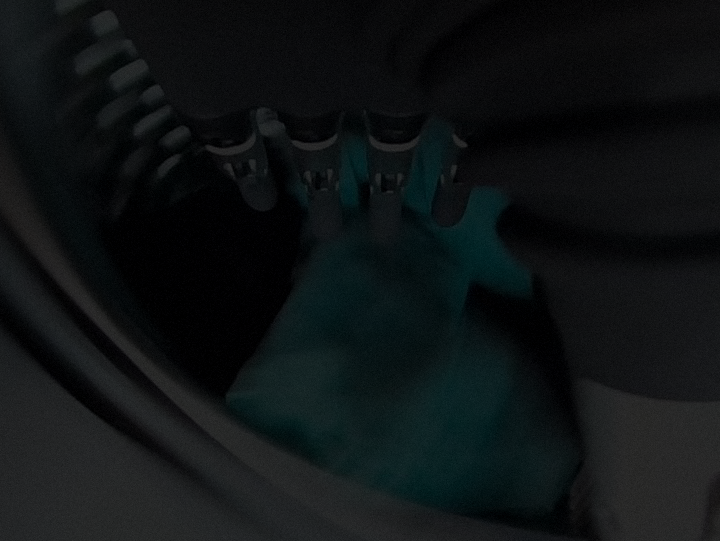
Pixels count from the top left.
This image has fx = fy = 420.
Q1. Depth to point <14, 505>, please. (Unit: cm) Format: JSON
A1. {"answer_cm": 13.1}

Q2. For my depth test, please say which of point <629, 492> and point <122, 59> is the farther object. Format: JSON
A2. {"answer": "point <122, 59>"}

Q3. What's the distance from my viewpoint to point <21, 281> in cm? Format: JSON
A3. {"answer_cm": 12.2}

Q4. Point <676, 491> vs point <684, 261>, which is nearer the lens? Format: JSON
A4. {"answer": "point <684, 261>"}

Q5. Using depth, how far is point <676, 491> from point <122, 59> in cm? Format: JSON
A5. {"answer_cm": 20.3}

